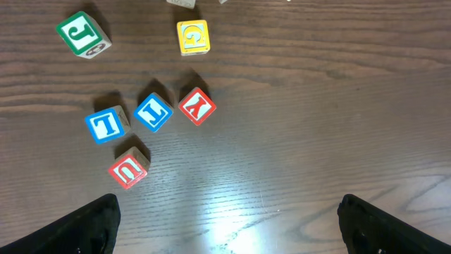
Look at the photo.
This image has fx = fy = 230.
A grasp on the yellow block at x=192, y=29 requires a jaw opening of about 29 mm.
